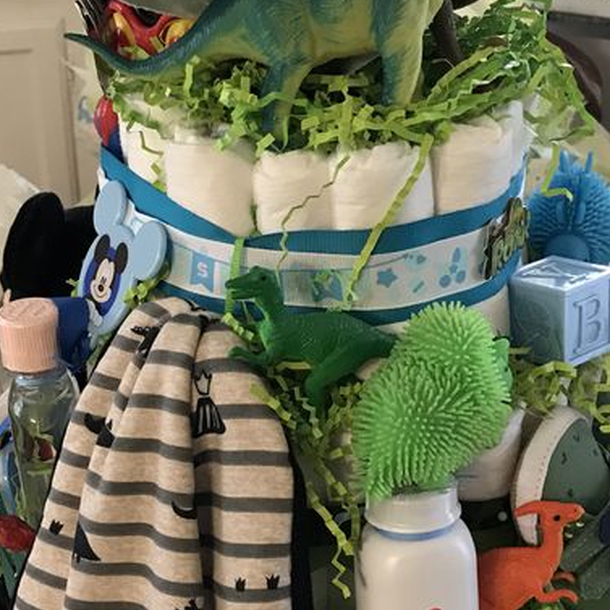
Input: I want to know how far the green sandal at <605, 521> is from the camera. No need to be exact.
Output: Roughly 79 centimeters
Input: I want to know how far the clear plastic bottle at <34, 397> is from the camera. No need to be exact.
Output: Roughly 83 centimeters
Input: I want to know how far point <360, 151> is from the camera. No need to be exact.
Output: Roughly 74 centimeters
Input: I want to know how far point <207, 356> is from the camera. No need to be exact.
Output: Roughly 76 centimeters
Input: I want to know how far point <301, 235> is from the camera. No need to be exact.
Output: Roughly 76 centimeters
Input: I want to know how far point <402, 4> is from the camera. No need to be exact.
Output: Roughly 72 centimeters
